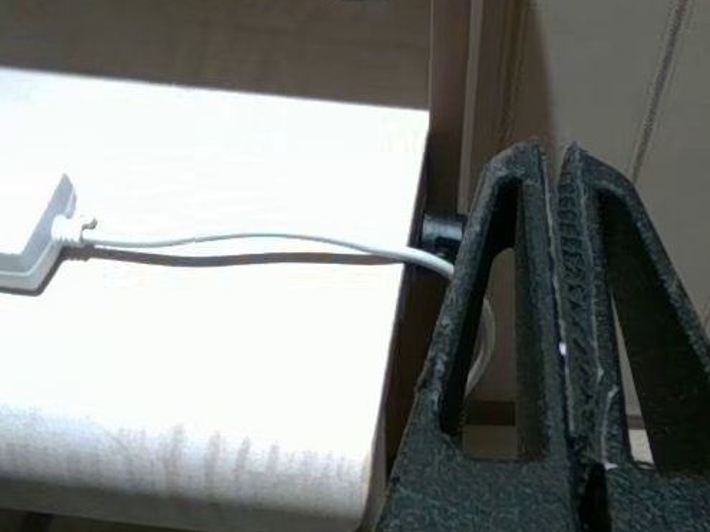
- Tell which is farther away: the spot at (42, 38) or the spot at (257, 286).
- Probably the spot at (42, 38).
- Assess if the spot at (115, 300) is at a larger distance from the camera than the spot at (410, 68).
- nope
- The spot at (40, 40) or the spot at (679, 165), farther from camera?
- My answer is the spot at (679, 165).
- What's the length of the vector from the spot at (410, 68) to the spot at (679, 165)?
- My estimate is 0.360 m.
